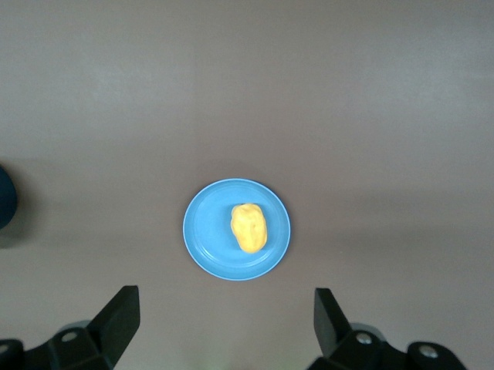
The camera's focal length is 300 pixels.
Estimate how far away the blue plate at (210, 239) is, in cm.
56.0
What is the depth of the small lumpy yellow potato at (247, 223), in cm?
51.6
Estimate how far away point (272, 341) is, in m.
0.614
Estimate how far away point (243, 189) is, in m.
0.545
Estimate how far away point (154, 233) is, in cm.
57.9
